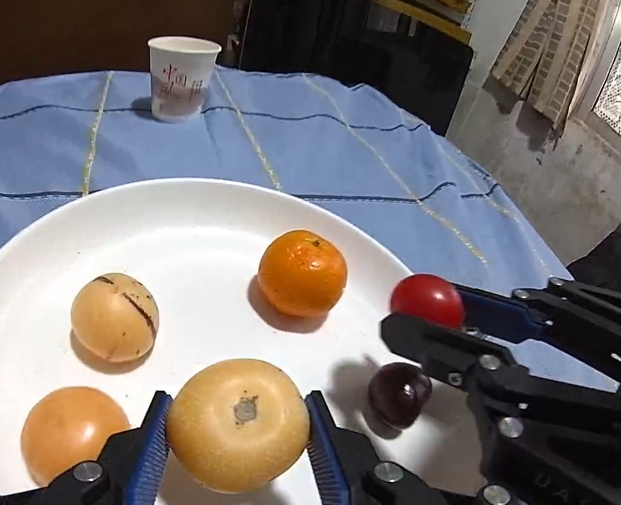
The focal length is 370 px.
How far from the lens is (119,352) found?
136 millimetres

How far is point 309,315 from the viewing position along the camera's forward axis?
19.4 centimetres

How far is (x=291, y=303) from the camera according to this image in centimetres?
18.7

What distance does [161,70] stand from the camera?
313 millimetres

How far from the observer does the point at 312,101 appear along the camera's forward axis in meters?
0.504

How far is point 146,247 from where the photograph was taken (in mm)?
196

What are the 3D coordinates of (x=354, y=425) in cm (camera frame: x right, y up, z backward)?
(2.4, -8.3, -16.9)

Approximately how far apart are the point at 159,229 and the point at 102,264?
1.57 inches

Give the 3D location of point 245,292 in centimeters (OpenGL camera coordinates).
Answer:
(-3.6, -2.2, -20.5)

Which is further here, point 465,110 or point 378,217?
point 465,110

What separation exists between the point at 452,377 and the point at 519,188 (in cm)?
158.3

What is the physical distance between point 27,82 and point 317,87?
420 millimetres

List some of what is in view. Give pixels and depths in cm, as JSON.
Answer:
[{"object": "pale yellow round fruit", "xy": [240, 432], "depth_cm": 9.1}, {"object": "paper cup", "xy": [182, 78], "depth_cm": 32.1}, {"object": "mandarin", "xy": [302, 272], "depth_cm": 18.3}, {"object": "dark plum-like fruit", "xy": [399, 395], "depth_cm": 16.2}, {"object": "orange-tan fruit", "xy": [71, 434], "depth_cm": 9.4}, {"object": "white plate", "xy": [182, 219], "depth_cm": 21.2}]

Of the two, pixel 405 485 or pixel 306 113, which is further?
pixel 306 113

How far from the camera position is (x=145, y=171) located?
280 millimetres

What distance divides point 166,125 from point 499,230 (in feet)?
1.250

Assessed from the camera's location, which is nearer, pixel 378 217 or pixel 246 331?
pixel 246 331

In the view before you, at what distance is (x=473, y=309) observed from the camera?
0.496 feet
